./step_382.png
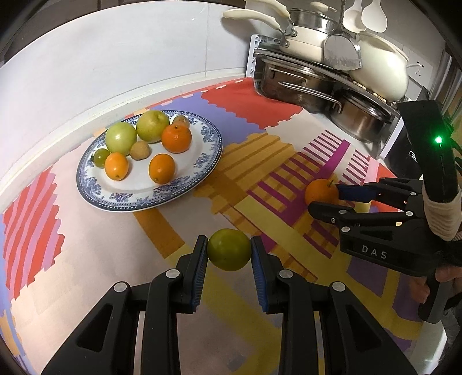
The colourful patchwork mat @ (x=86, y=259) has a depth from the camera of 13.0 cm.
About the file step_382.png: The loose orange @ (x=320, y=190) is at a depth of 17.1 cm.
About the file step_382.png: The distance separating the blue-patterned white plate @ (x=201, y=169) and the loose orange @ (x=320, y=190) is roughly 13.4 cm.
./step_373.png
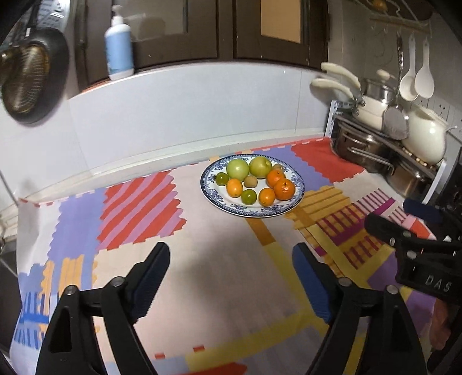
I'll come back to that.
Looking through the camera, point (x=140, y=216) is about 32.0 cm away.
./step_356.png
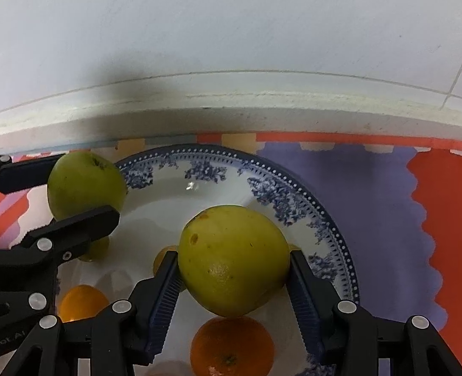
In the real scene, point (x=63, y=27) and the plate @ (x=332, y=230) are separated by 22.8 cm, point to point.
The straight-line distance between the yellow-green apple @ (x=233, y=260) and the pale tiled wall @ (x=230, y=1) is 13.8 cm.
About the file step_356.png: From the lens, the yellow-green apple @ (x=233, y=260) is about 9.6 cm away.
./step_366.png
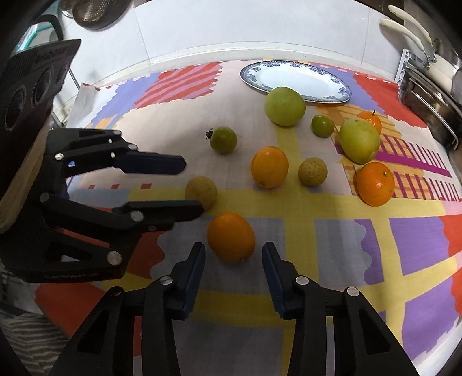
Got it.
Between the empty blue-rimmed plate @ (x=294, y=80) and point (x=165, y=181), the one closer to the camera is point (x=165, y=181).
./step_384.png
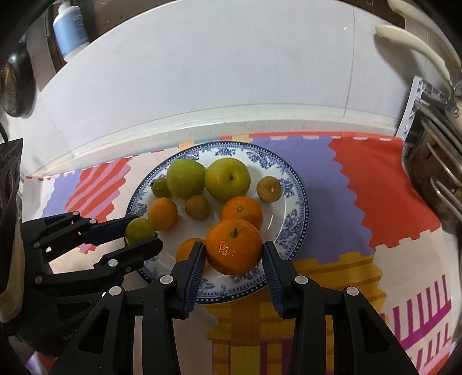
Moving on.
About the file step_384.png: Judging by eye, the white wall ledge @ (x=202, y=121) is 25.7 cm from the camera.
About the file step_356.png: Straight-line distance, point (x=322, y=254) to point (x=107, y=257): 14.1 cm.
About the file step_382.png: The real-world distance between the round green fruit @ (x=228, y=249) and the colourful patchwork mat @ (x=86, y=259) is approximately 15.2 cm.
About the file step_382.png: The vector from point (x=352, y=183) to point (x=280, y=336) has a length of 23.9 cm.
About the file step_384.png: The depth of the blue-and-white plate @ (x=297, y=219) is 17.2 cm.
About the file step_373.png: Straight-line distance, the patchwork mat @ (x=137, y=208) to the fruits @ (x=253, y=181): 24.1 cm.
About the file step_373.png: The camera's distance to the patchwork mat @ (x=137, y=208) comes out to 33.6 cm.
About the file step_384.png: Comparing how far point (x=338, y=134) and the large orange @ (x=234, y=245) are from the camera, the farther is point (x=338, y=134).
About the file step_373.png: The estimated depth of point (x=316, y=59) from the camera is 46.6 cm.
